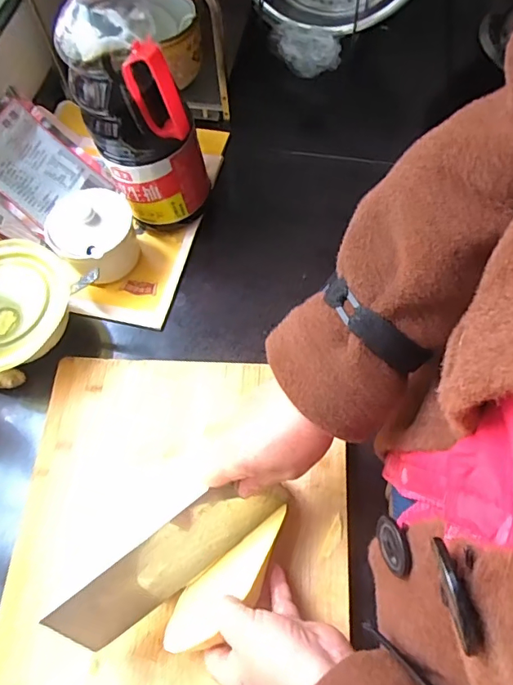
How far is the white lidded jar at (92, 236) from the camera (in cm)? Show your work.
Endpoints: (97, 188), (97, 285)
True span ≈ 11.6 cm
Span in pixels = 285 - 188 = 97 px
Focal length ≈ 490 px
Depth = focal length · true span / span in pixels = 490 · 11.6 / 97 = 58.6 cm
